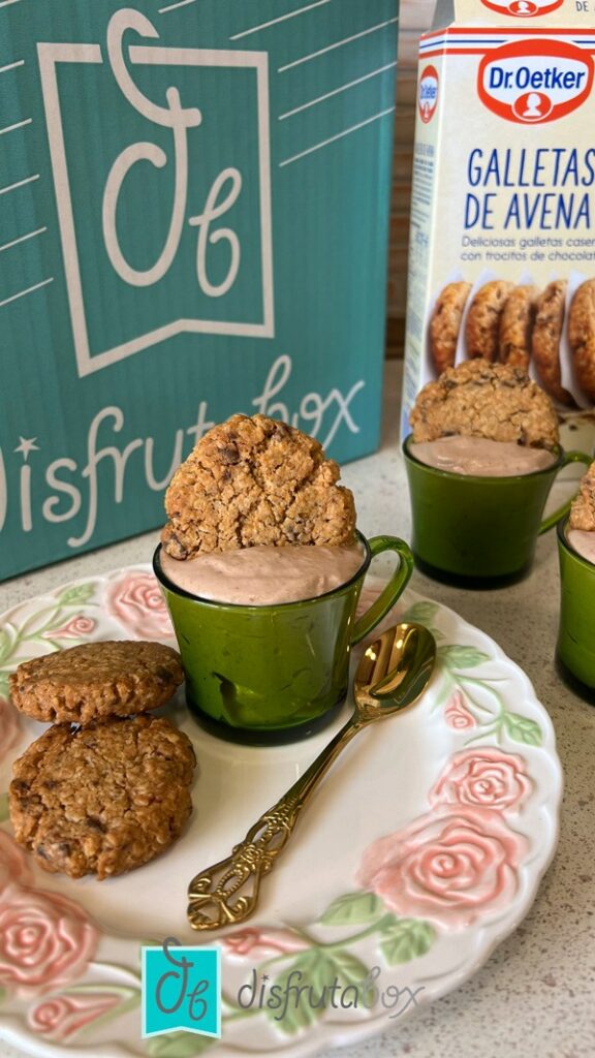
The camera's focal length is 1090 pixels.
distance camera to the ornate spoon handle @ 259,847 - 0.30m
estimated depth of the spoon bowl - 0.36m
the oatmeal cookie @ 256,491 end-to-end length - 0.06m
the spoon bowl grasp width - 0.02m
